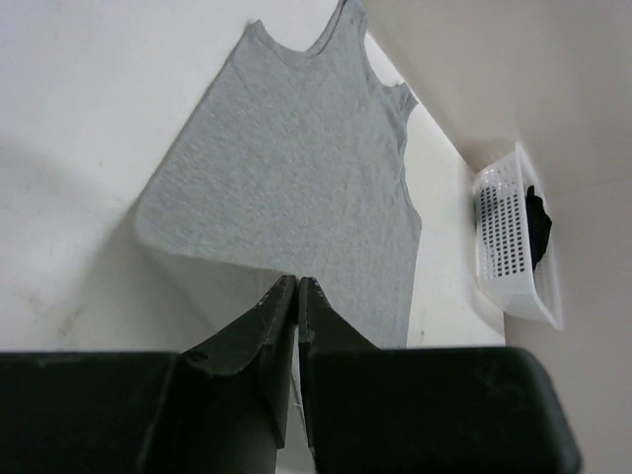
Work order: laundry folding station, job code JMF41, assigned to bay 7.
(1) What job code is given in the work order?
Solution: The job code is JMF41.
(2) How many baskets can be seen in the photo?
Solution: Just one
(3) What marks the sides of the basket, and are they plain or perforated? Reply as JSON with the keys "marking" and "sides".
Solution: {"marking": "small holes", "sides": "perforated"}
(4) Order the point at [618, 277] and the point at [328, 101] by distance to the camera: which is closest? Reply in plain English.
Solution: Weighing the point at [618, 277] against the point at [328, 101] for camera distance, the nearer is the point at [328, 101].
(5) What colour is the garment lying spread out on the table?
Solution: Grey
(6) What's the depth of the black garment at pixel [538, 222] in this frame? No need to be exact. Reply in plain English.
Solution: The camera sees the black garment at pixel [538, 222] at a depth of 841 mm.
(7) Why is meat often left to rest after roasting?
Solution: Resting lets the juices settle back through the meat so that fewer run out when it is cut.
